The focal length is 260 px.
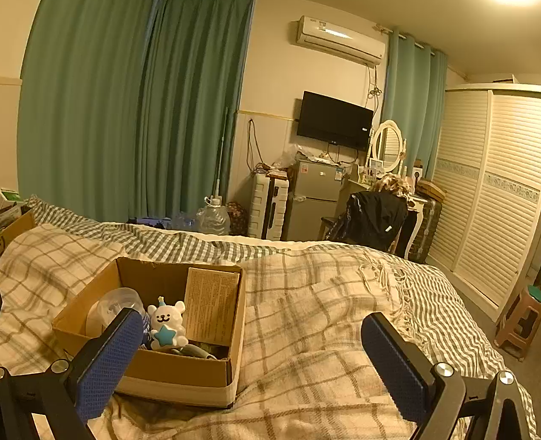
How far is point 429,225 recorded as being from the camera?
92.50 inches

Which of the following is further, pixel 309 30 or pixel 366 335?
pixel 309 30

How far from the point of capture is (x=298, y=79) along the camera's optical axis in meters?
2.204

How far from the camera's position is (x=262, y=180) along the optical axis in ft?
6.656

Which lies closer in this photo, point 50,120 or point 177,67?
point 50,120

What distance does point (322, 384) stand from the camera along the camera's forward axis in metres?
0.242

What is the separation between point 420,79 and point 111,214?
10.896 ft

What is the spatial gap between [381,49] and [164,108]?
2192mm

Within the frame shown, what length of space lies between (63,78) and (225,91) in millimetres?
1551

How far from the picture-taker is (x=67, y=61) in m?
0.838

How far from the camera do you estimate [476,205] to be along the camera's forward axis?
6.369 feet

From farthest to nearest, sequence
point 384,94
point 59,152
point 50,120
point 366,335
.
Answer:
point 384,94 > point 59,152 > point 50,120 > point 366,335

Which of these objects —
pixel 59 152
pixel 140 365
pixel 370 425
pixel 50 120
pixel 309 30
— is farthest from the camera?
pixel 309 30

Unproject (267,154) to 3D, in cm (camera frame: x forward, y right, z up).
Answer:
(238.5, -1.9, 60.8)

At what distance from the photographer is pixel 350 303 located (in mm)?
385

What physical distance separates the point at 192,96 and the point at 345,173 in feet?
5.261

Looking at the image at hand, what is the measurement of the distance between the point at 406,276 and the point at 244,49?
2354 millimetres

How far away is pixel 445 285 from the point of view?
23.92 inches

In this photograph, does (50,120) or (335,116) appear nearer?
(50,120)

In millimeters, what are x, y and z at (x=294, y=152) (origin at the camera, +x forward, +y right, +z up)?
(2358, 223, 622)

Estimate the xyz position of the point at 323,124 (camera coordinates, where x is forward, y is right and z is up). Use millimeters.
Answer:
(2308, 498, 890)

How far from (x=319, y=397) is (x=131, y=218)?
8.098 ft

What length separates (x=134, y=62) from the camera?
5.636 ft
